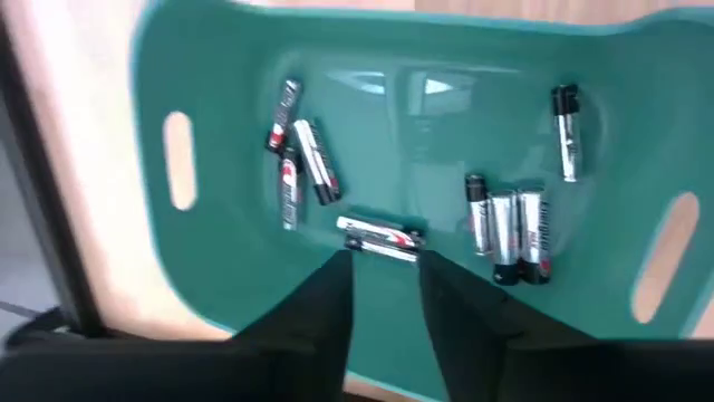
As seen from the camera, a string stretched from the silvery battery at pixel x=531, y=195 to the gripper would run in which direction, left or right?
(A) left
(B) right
A
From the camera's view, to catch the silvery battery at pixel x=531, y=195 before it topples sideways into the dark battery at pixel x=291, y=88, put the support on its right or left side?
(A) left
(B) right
A
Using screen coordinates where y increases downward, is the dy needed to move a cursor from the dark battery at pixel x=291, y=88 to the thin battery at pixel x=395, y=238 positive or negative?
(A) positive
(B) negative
A
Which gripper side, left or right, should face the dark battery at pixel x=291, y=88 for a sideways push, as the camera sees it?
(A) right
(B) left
B
